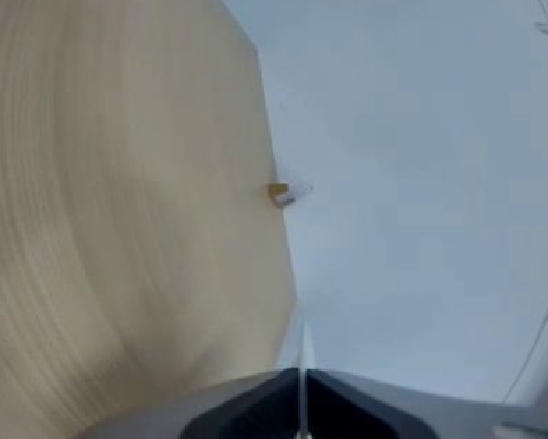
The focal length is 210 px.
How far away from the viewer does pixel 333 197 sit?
28.63 inches

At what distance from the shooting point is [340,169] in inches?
27.90

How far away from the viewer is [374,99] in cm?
64.8

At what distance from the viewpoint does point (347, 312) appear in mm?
775

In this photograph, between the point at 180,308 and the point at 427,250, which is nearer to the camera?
the point at 180,308

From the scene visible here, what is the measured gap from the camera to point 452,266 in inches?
25.81

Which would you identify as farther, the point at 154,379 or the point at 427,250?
the point at 427,250

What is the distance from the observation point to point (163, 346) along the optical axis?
0.639ft

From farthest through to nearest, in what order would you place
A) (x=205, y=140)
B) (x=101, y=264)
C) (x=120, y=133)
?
(x=205, y=140), (x=120, y=133), (x=101, y=264)

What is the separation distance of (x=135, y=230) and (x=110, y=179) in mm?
57

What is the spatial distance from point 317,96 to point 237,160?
0.421 metres

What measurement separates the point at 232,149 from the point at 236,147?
0.025 m

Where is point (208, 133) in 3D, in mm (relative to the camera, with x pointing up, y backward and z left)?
(157, -374, 116)

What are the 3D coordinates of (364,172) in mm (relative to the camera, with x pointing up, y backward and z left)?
(170, -692, -304)

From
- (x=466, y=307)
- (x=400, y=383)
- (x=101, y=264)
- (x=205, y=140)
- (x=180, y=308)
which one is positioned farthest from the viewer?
(x=400, y=383)

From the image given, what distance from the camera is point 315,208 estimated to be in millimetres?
747

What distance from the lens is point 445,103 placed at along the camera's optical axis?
59.0 centimetres

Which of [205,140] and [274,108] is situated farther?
[274,108]

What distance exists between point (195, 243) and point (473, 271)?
3.275 feet

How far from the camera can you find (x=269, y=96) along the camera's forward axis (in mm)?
723

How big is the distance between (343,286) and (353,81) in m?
0.744

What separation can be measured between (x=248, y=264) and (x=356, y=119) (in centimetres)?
59.1

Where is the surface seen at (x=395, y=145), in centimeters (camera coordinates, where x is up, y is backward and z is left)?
(26.7, -65.5, -40.1)
